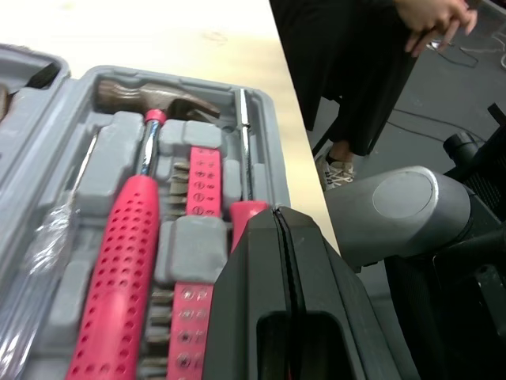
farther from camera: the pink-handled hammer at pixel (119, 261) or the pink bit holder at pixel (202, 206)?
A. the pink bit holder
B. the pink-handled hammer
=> A
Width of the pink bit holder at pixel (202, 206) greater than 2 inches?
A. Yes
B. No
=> B
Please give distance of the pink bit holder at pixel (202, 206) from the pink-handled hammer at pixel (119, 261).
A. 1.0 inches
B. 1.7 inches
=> B
